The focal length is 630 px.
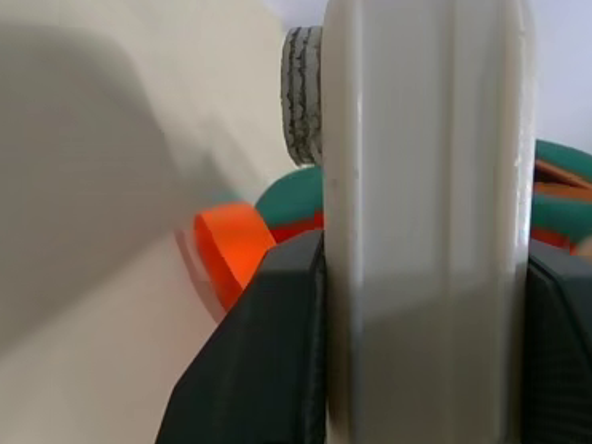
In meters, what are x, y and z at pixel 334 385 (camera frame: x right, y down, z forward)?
(0.005, 0.022, 0.084)

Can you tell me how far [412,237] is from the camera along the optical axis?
7.8 centimetres

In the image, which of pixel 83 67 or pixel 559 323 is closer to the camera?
pixel 559 323

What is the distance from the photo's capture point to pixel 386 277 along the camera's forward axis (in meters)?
0.079

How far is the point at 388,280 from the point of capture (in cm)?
7.9

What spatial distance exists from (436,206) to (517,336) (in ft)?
0.066

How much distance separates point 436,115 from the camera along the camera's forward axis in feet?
0.255

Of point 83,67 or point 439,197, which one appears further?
point 83,67

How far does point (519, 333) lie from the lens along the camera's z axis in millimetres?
79

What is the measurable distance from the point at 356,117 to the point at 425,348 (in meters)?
0.031

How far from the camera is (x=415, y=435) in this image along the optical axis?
0.083m

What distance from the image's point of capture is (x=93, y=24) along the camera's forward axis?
0.820 ft

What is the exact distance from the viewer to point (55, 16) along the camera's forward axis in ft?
0.732

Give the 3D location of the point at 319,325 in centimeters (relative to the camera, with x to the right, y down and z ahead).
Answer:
(0.3, 1.2, 7.5)

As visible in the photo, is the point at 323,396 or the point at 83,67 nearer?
the point at 323,396

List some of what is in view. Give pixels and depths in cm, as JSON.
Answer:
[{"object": "box", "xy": [423, 301], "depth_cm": 7.9}]

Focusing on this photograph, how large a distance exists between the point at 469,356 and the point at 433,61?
0.124 feet
